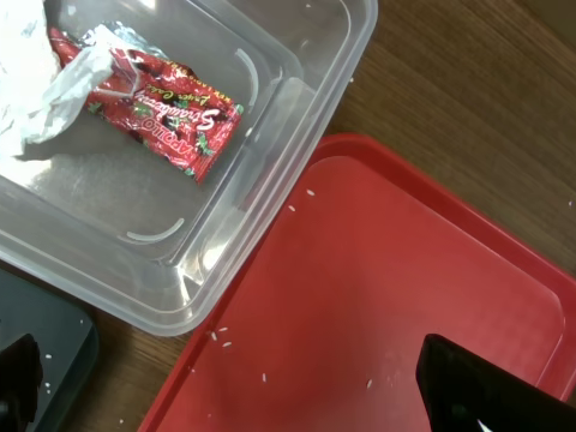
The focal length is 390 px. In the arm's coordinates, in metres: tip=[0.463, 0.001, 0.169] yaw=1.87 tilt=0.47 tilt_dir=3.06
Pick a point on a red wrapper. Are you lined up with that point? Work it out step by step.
Red wrapper: pixel (153, 100)
Where the gripper would land: (198, 290)
Offset right in the image ≈ -0.021 m
Offset up in the image ≈ 0.101 m
Image right, in the arm's axes = (cos(yaw), sin(yaw)) = (cos(1.87), sin(1.87)) = (-0.295, 0.956)
Image up, in the arm's axes = (-sin(yaw), cos(yaw)) = (-0.956, -0.295)
Move = offset right × image right + offset up × image up = -0.021 × (-0.295, 0.956) + 0.101 × (-0.956, -0.295) = (-0.090, -0.050) m
New position = tip + move = (0.463, 0.001) + (-0.090, -0.050) = (0.373, -0.049) m
Length of the move = √((-0.090)² + (-0.050)²) = 0.103 m
Lined up (within 0.02 m)? 0.103 ≥ 0.02, so no
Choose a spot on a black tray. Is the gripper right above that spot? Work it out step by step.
Black tray: pixel (30, 311)
Where the gripper would land: (198, 290)
Offset right in the image ≈ -0.099 m
Offset up in the image ≈ -0.032 m
Image right, in the arm's axes = (cos(yaw), sin(yaw)) = (cos(1.87), sin(1.87)) = (-0.295, 0.956)
Image up, in the arm's axes = (-sin(yaw), cos(yaw)) = (-0.956, -0.295)
Move = offset right × image right + offset up × image up = -0.099 × (-0.295, 0.956) + (-0.032) × (-0.956, -0.295) = (0.060, -0.085) m
New position = tip + move = (0.463, 0.001) + (0.060, -0.085) = (0.523, -0.084) m
Length of the move = √(0.060² + (-0.085)²) = 0.104 m
Lined up (within 0.02 m)? 0.104 ≥ 0.02, so no
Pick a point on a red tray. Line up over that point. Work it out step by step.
Red tray: pixel (382, 265)
Where the gripper would land: (198, 290)
Offset right in the image ≈ 0.149 m
Offset up in the image ≈ -0.006 m, after correcting for the viewing angle (in raw pixels, the point is above the landing spot)
Image right, in the arm's axes = (cos(yaw), sin(yaw)) = (cos(1.87), sin(1.87)) = (-0.295, 0.956)
Image up, in the arm's axes = (-sin(yaw), cos(yaw)) = (-0.956, -0.295)
Move = offset right × image right + offset up × image up = 0.149 × (-0.295, 0.956) + (-0.006) × (-0.956, -0.295) = (-0.038, 0.144) m
New position = tip + move = (0.463, 0.001) + (-0.038, 0.144) = (0.425, 0.145) m
Length of the move = √((-0.038)² + 0.144²) = 0.149 m
Lined up before moving (within 0.02 m)? 0.149 ≥ 0.02, so no
